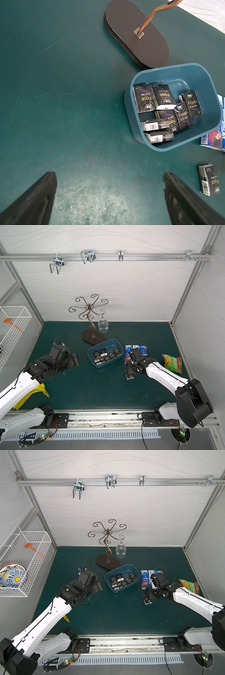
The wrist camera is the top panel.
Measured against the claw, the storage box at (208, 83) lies right.
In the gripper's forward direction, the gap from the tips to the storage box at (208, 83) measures 25.2 centimeters.
